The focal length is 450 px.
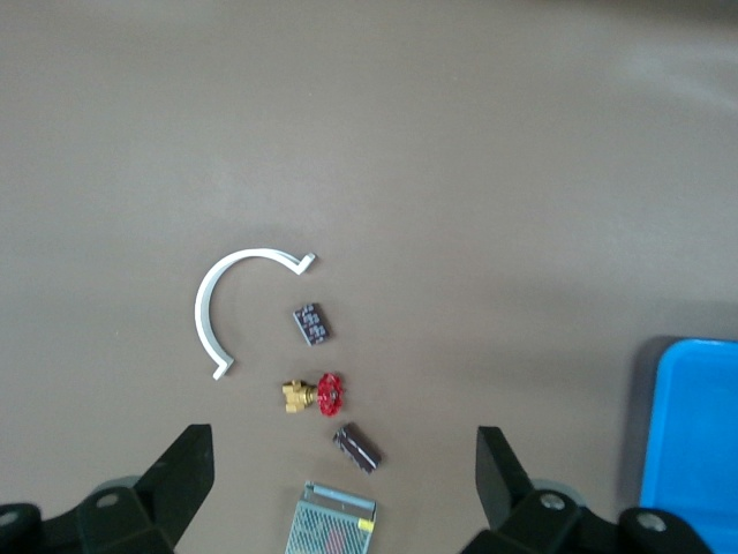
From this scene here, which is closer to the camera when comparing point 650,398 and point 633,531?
point 633,531

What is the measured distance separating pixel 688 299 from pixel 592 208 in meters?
0.160

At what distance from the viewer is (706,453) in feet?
1.774

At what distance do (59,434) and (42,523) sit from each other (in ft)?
2.109

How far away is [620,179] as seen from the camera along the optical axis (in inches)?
20.73

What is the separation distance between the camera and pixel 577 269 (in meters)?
0.539

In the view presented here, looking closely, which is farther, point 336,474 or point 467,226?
point 336,474

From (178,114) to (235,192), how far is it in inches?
4.82

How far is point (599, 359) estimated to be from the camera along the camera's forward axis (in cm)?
54.6

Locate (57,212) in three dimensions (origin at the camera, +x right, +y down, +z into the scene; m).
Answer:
(-0.418, -0.091, 0.587)

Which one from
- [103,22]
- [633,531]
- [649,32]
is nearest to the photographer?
[633,531]

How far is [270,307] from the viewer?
1.884 ft

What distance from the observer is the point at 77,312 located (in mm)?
596

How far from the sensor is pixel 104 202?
58.1cm

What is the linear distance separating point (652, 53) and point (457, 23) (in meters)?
0.227

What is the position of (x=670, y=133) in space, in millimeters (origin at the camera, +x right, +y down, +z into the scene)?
(348, -174, 518)

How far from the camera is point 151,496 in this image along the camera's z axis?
0.114 m

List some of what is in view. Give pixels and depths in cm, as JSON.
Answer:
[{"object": "capacitor", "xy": [359, 448], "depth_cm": 55.7}]
